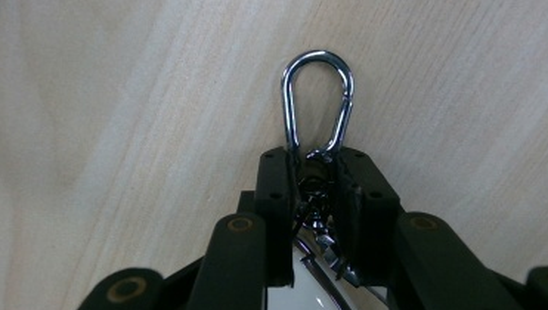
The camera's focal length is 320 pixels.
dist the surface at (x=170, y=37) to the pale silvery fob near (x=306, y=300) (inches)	3.5
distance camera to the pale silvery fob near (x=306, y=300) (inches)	3.8
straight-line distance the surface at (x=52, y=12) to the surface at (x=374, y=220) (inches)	4.4
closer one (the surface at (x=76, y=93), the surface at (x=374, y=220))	surface at (x=374, y=220)
